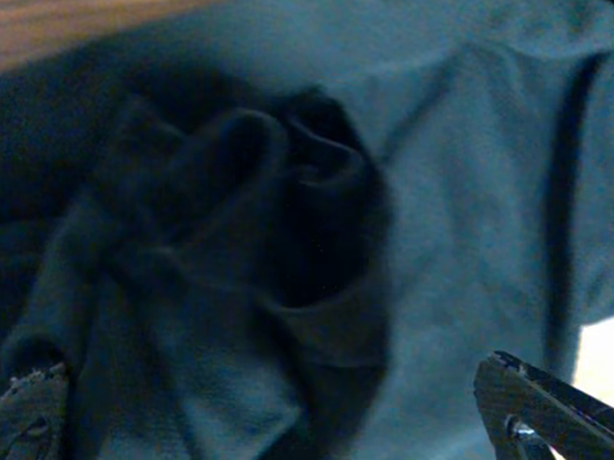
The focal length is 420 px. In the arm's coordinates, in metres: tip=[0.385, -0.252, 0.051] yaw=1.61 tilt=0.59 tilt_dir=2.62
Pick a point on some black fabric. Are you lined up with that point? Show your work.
Black fabric: pixel (330, 240)
Going straight down, the gripper lands at: (235, 337)
Gap right in the image ≈ 0.036 m
Gap up in the image ≈ 0.032 m
Image right, in the arm's axes = (cos(yaw), sin(yaw)) = (cos(1.61), sin(1.61)) = (-0.039, 0.999)
Image up, in the arm's axes = (-sin(yaw), cos(yaw)) = (-0.999, -0.039)
Move = gap right × image right + gap up × image up = 0.036 × (-0.039, 0.999) + 0.032 × (-0.999, -0.039) = (-0.033, 0.035) m
Target = tip + move = (0.385, -0.252) + (-0.033, 0.035) = (0.352, -0.217) m
Distance to move = √((-0.033)² + 0.035²) = 0.048 m
Lined up (within 0.02 m)? 0.048 ≥ 0.02, so no
